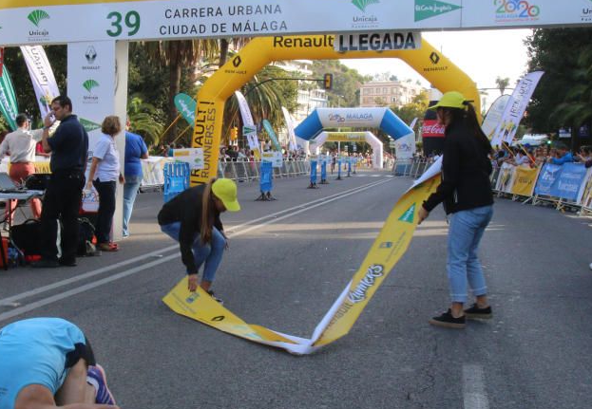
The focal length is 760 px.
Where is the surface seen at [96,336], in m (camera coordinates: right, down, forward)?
(-1.57, 1.04, 5.88)

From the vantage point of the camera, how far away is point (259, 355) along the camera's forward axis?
550 cm

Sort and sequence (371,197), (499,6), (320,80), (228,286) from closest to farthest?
(228,286) < (499,6) < (371,197) < (320,80)

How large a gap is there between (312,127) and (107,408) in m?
55.3

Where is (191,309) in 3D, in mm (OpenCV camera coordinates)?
(-927, 935, 6696)

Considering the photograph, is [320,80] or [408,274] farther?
[320,80]

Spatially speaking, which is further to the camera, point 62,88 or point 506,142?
point 62,88

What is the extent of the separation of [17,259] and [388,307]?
16.4 feet

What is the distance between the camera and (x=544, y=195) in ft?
74.8

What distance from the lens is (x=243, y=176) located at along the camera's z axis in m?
39.7

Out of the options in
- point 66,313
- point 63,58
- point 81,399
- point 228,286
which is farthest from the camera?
point 63,58

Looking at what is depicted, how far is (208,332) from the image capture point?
6182 millimetres

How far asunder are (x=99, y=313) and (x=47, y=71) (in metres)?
15.0

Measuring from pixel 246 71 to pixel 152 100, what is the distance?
89.3ft

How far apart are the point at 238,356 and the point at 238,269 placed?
160 inches

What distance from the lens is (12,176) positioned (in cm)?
1189

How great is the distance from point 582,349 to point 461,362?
3.62 feet

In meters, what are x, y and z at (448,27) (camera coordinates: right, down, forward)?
(2.22, -2.58, 11.43)

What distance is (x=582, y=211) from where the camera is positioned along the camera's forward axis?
19.0m

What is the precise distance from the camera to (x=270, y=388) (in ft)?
15.5

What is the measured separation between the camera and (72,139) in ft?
31.5

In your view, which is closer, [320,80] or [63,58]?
[63,58]

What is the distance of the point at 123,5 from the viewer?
1235 cm
